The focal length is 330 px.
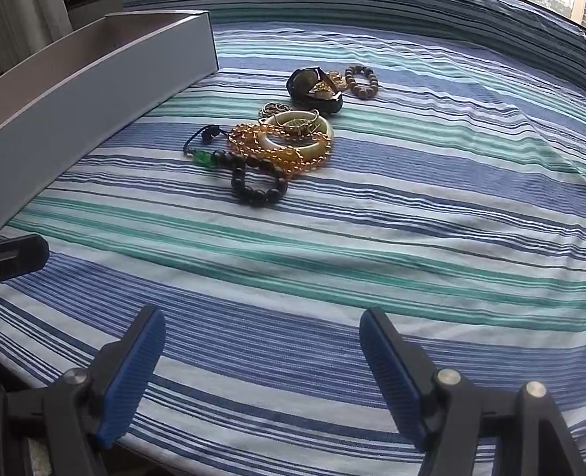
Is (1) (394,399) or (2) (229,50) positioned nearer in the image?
(1) (394,399)

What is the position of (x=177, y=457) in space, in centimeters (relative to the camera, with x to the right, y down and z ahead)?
(-6.6, 13.6, 15.9)

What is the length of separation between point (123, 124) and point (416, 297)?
383 mm

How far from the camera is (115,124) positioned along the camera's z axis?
13.79 inches

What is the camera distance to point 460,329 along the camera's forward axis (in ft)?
0.679

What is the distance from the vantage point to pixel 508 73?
46.6 cm

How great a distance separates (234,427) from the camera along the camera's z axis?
0.173 m

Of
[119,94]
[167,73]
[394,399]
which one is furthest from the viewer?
[167,73]

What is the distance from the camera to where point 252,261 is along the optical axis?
0.243 metres

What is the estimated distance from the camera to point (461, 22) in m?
0.518

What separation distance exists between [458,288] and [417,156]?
0.152m

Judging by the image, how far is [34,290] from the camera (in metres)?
0.222

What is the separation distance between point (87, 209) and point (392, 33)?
2.067ft

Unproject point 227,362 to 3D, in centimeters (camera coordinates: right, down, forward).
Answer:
(-4.1, 8.1, 19.9)

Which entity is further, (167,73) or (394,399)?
(167,73)

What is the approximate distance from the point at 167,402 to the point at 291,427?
0.080 meters

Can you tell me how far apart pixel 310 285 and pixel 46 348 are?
21.4 cm

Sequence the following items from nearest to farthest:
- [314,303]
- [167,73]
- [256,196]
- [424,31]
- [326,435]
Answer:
[326,435]
[314,303]
[256,196]
[167,73]
[424,31]

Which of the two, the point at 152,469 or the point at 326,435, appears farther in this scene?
the point at 152,469

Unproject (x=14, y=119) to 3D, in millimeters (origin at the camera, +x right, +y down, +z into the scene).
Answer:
(-286, -120, 230)

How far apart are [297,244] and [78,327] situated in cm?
18.5

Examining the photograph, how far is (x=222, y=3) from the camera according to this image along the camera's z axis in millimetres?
591

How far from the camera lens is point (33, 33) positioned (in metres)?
0.579
